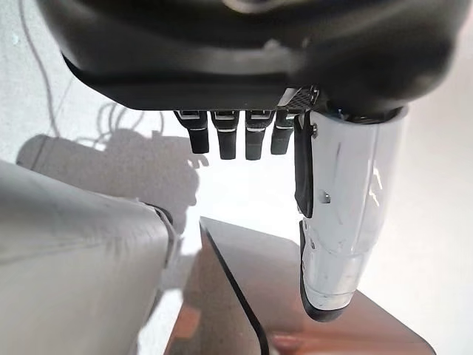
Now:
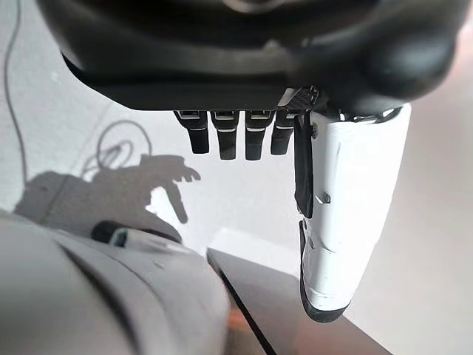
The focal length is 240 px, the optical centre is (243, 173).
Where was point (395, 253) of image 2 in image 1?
[399, 213]
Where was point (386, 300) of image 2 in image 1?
[388, 260]
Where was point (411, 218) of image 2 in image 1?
[418, 177]
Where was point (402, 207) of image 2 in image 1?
[408, 166]
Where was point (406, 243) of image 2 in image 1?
[412, 203]
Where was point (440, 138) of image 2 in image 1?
[453, 90]
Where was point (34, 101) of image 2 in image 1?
out of view
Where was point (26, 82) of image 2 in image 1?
out of view
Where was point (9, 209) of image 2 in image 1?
out of view
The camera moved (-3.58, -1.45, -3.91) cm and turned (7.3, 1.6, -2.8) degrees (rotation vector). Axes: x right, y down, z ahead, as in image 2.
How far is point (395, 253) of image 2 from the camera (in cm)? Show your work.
In image 1: (399, 213)
Lens distortion: small
With the camera's turn undone = (399, 213) rotated by (-7.3, -1.6, 2.8) degrees = (391, 252)
Disparity in x = 391 - 395 = -4 px, too small to triangulate
Depth ~ 89.7 cm
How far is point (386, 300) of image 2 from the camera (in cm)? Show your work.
In image 1: (388, 260)
Lens distortion: small
With the camera's turn undone = (388, 260) rotated by (-7.3, -1.6, 2.8) degrees = (382, 302)
Disparity in x = 382 - 386 = -4 px, too small to triangulate
Depth ~ 84.5 cm
